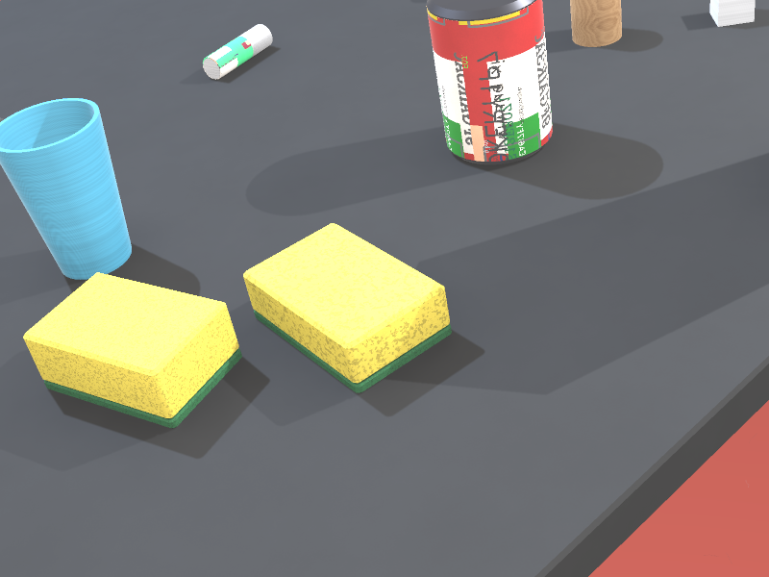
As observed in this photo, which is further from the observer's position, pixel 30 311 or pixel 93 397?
pixel 30 311

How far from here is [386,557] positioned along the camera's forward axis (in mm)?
462

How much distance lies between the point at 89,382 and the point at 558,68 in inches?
17.49

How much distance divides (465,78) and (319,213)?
130 millimetres

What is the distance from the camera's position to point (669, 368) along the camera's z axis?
1.734 feet

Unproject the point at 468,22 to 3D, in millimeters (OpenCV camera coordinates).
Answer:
(52, -164, 655)

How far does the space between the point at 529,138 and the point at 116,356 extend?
314 mm

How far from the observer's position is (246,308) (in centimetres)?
63.0

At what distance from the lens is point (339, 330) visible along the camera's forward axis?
0.54m

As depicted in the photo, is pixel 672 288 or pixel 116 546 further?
pixel 672 288

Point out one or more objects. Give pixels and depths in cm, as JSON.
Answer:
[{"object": "sponge", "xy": [135, 348], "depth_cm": 54.9}, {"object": "battery", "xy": [237, 51], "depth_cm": 91.2}]

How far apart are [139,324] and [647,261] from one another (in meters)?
0.28

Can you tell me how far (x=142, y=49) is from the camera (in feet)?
3.27

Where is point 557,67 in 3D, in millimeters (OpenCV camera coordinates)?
(134, -171, 821)

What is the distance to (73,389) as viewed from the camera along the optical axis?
58.4cm

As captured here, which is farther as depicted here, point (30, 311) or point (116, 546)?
point (30, 311)

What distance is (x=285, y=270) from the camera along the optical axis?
59.5 cm

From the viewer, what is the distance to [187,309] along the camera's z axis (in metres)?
0.57
